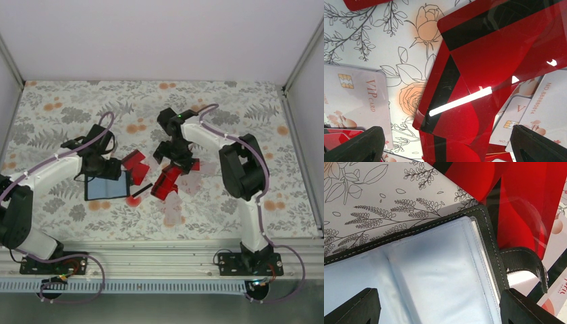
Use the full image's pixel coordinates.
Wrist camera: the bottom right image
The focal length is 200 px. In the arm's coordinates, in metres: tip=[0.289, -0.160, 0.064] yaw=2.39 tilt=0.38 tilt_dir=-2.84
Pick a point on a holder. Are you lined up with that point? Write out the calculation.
Holder: pixel (425, 274)
Where the gripper would land: (429, 270)
Error right in the picture ≈ -0.003 m
Error up in the picture ≈ -0.003 m
Picture right, in the arm's axes = (cos(yaw), sin(yaw)) = (cos(2.39), sin(2.39)) = (-0.731, 0.683)
Picture up, in the arm's axes = (-sin(yaw), cos(yaw)) = (-0.683, -0.731)
Move = error right × picture right + error up × picture up = -0.003 × (-0.731, 0.683) + (-0.003) × (-0.683, -0.731) = (0.004, 0.000) m
Goal = tip + move = (0.289, -0.160) + (0.004, 0.000) = (0.293, -0.160) m
Distance to move = √(0.004² + 0.000²) = 0.004 m
Lined up (within 0.02 m)? 0.004 < 0.02, so yes
